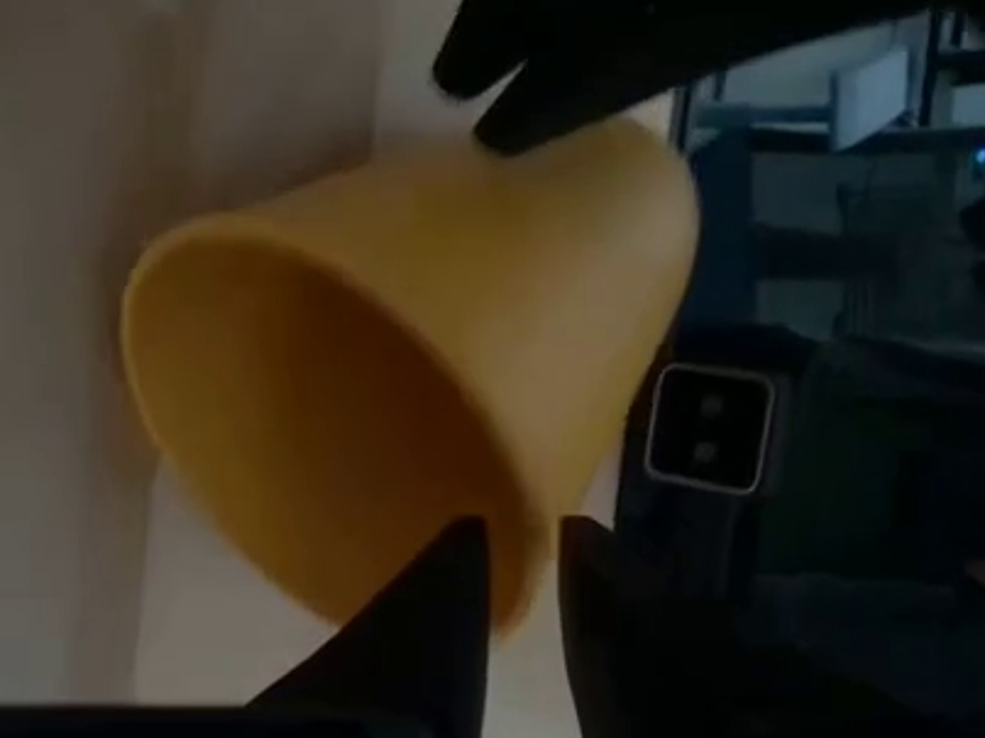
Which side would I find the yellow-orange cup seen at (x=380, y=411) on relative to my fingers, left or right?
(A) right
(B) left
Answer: B
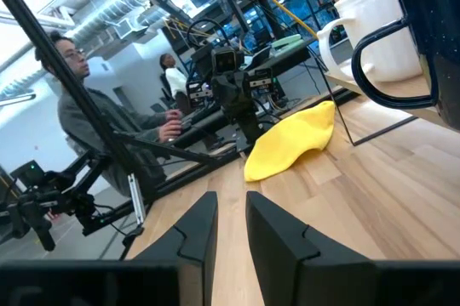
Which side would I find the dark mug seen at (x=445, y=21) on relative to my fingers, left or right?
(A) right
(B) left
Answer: A
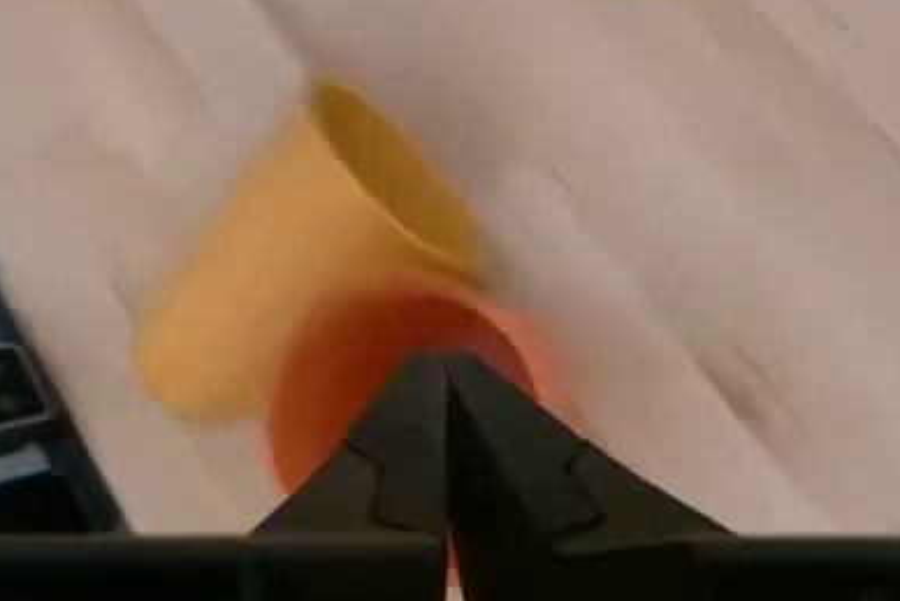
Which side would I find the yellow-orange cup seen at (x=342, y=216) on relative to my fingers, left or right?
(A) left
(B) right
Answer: A
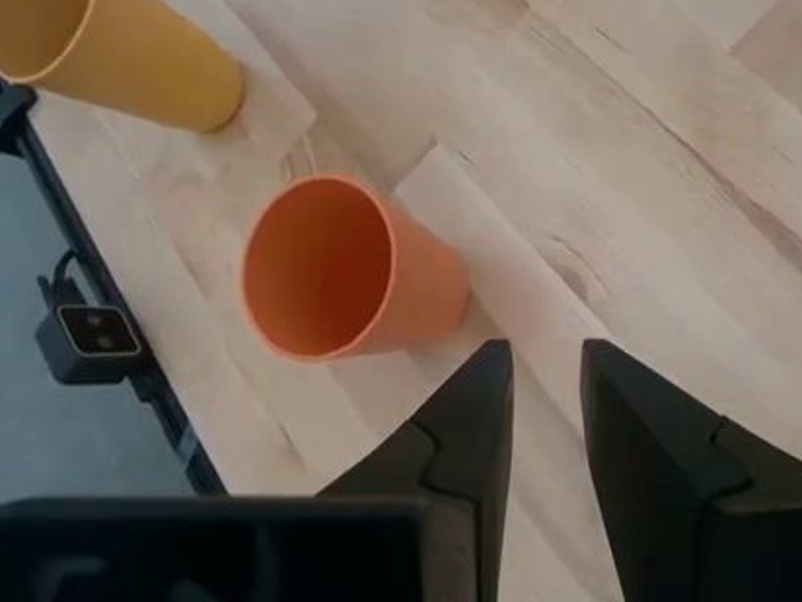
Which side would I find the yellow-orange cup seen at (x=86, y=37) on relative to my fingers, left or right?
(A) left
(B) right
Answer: A
